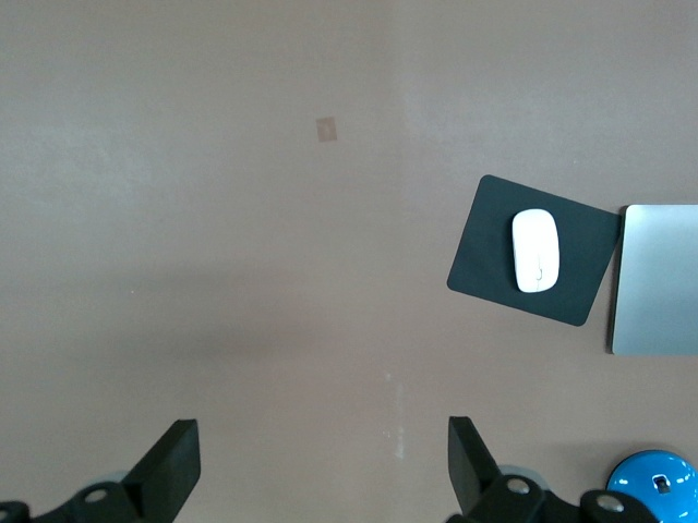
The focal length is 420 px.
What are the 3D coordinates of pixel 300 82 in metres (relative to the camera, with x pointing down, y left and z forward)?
(-0.236, 0.067, 0.540)

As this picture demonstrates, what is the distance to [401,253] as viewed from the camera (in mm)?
576

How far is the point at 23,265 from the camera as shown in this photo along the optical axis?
0.578 m

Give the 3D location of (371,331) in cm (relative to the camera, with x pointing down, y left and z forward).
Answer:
(9.2, -2.7, 59.4)

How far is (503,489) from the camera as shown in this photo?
103 millimetres

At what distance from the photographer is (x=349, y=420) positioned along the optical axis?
61.6 cm

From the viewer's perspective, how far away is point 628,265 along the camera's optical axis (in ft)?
1.875

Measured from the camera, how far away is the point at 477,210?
0.568 meters

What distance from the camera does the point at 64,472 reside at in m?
0.629

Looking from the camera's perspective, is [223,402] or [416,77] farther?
[223,402]

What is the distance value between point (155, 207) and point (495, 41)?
49.4cm

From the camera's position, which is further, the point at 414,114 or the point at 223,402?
the point at 223,402

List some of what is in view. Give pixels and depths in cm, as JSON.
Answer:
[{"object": "mouse", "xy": [534, 251], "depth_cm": 55.4}]

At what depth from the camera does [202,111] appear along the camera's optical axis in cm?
54.6

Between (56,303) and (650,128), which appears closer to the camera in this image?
(650,128)

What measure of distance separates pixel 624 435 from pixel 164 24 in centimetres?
85.4

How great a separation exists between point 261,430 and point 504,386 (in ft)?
1.183

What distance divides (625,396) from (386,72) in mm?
569
